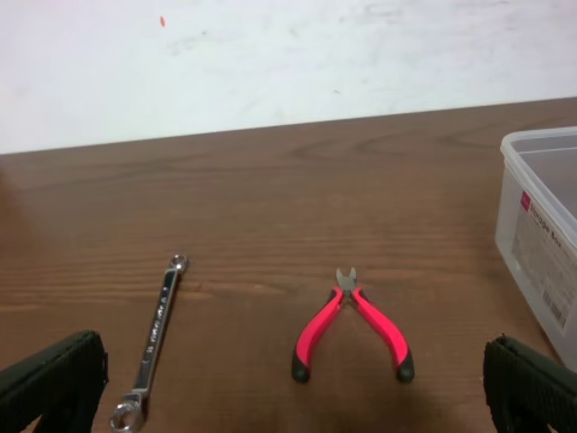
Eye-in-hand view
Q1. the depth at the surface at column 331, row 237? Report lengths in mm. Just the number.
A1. 377

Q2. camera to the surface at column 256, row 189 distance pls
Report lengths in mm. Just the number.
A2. 468

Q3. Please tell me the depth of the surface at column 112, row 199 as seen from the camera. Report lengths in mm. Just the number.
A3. 495

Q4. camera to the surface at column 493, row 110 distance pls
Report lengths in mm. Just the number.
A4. 558

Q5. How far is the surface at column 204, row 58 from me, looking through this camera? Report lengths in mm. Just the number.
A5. 550

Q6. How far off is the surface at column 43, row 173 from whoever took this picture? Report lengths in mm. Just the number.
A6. 581

